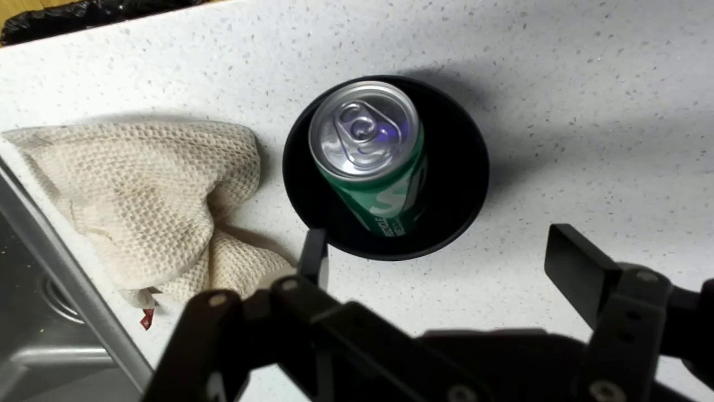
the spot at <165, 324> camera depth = 43 cm.
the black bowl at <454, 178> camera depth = 25 cm.
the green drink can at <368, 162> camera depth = 20 cm.
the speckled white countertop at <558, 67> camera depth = 25 cm.
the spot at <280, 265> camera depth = 33 cm.
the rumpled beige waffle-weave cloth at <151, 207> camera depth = 28 cm.
